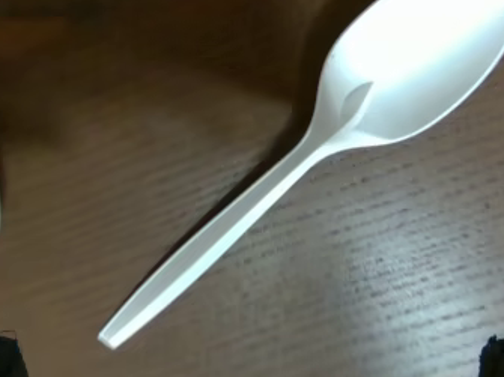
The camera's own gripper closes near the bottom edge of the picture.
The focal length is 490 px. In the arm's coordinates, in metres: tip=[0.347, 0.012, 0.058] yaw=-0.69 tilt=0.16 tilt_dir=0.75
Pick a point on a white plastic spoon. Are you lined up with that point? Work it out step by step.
White plastic spoon: pixel (418, 48)
Spot straight below the gripper: (240, 236)
Offset right in the picture: about 0.048 m
Offset up in the picture: about 0.059 m
Picture right, in the arm's axes = (cos(yaw), sin(yaw)) = (cos(-0.69), sin(-0.69)) = (0.771, -0.637)
Picture up, in the arm's axes = (-sin(yaw), cos(yaw)) = (0.637, 0.771)
Move = offset right * picture right + offset up * picture up = 0.048 * (0.771, -0.637) + 0.059 * (0.637, 0.771) = (0.075, 0.015) m
Target = tip + move = (0.347, 0.012) + (0.075, 0.015) = (0.422, 0.027) m
Length of the move = sqrt(0.075^2 + 0.015^2) = 0.076 m
Lined up (within 0.02 m)? 0.076 >= 0.02, so no
